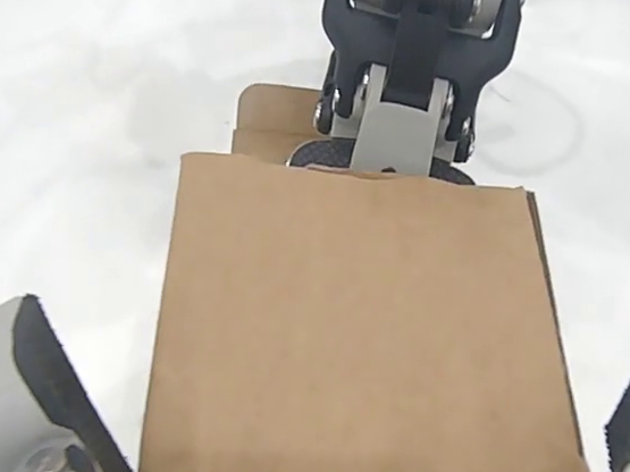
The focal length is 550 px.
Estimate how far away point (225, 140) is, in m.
0.231
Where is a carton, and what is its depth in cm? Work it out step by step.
Location: (352, 455)
Edges: (154, 350), (574, 405)
Apparent size = sqrt((574 - 154)^2 + (405 - 350)^2) = 424 px
Physical size: about 8.0 cm
Depth = focal length * physical size / apparent size = 550 * 8.0 / 424 = 10.4 cm
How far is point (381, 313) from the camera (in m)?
0.107
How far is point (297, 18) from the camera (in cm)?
27.6
